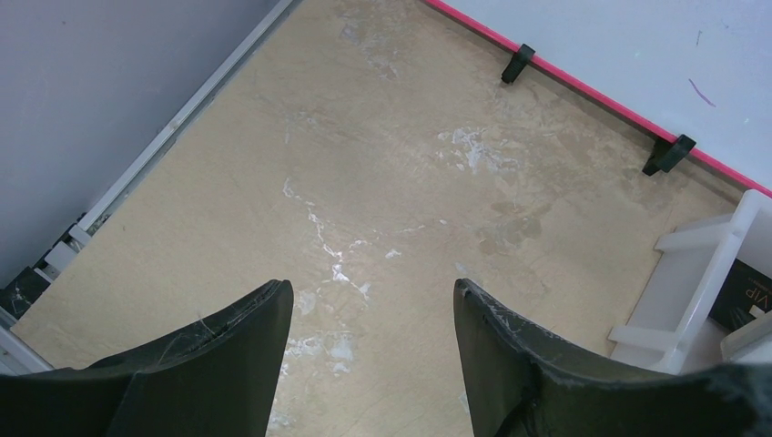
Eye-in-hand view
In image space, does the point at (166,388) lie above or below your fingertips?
below
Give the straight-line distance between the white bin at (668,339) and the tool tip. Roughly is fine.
about 228 mm
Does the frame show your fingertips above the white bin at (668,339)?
yes
